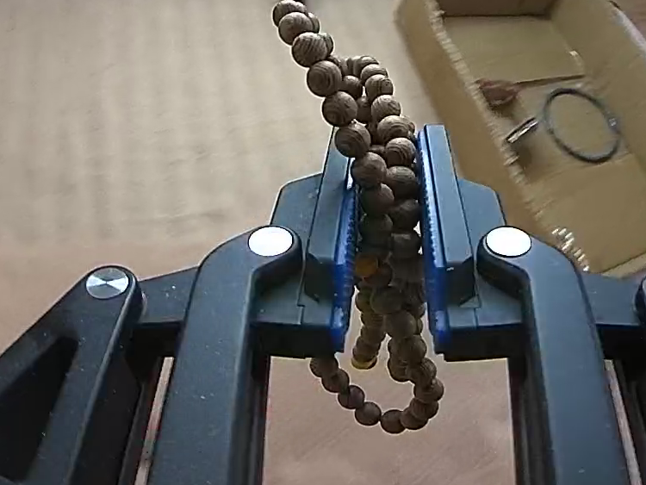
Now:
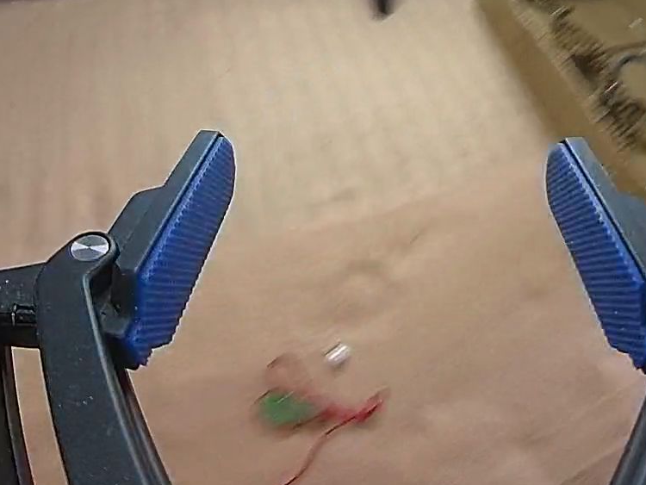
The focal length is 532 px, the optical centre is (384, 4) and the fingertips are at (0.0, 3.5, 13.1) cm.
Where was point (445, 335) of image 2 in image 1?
[307, 383]
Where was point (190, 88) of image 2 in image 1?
[74, 77]
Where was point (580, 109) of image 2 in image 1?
[494, 145]
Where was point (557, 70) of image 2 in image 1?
[473, 98]
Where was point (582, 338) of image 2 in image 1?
[466, 401]
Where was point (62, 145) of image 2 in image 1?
out of view
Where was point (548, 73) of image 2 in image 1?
[461, 101]
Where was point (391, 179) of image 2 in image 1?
[266, 200]
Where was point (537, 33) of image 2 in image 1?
[455, 54]
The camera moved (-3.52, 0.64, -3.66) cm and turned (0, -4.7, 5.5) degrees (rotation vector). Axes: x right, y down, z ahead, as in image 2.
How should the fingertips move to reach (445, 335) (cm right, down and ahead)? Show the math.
Match in image 1: (307, 383)
Lens distortion: too large to triangulate
Depth ≈ 25.0 cm
Right of the camera ≈ 3.4 cm
Down from the camera ≈ 18.2 cm
Offset = (right, down, depth) − fingertips = (3.4, 18.2, 25.0) − (0.0, 3.5, 13.1) = (3.4, 14.7, 11.9) cm
Would closing now pinch that exact spot? no
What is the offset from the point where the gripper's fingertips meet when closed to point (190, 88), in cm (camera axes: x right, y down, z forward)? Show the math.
Match in image 1: (74, 77)
Lens distortion: too large to triangulate
Depth ≈ 34.5 cm
Right of the camera ≈ -13.3 cm
Down from the camera ≈ 5.7 cm
Offset = (right, down, depth) − fingertips = (-13.3, 5.7, 34.5) − (0.0, 3.5, 13.1) = (-13.3, 2.2, 21.4) cm
Would closing now pinch that exact spot? no
